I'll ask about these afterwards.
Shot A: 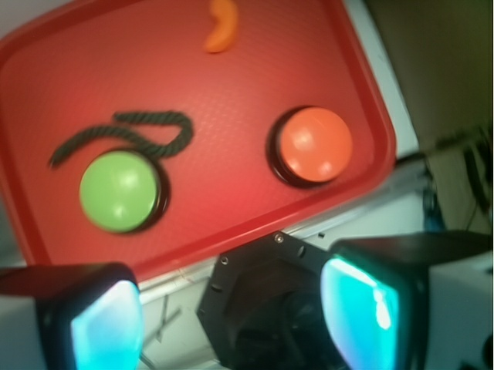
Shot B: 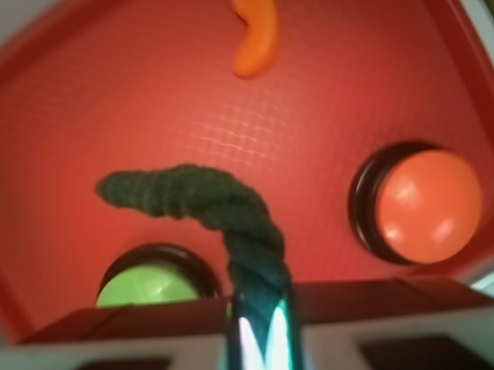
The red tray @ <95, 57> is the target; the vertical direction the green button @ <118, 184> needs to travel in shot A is up.
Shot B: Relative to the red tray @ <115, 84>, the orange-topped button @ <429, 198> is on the right in the image.
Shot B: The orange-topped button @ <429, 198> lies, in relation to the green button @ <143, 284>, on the right side of it in the image.
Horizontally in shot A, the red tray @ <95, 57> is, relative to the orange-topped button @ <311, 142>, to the left.
